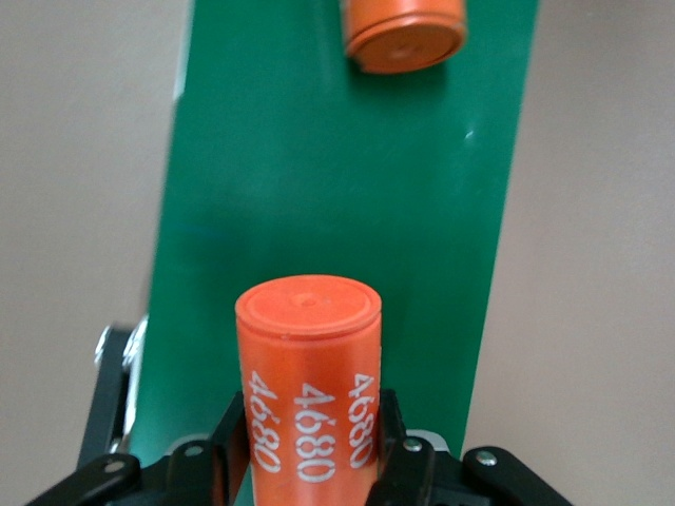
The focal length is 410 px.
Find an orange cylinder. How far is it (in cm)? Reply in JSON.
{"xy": [308, 357], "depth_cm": 10.8}
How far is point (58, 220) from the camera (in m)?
0.224
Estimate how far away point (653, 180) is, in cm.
28.3
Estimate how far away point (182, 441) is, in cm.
16.7
